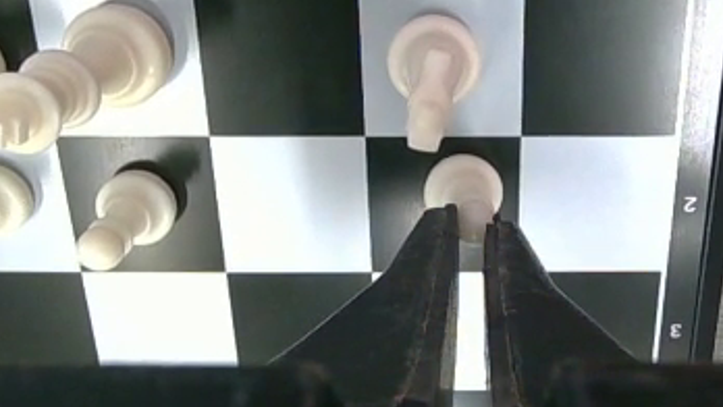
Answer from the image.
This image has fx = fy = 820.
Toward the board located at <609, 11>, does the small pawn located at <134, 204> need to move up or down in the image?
Up

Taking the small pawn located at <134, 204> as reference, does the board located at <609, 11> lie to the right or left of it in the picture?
Right

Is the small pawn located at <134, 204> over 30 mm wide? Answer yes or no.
No

